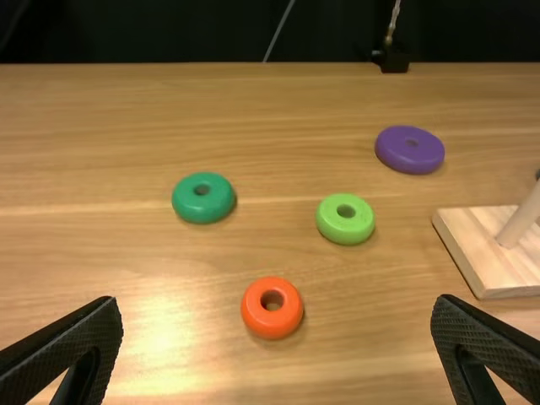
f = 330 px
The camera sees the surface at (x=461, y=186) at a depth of 35.4 cm.
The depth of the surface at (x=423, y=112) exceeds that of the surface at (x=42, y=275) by 21.3 cm.
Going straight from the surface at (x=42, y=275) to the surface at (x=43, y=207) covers 8.4 cm.
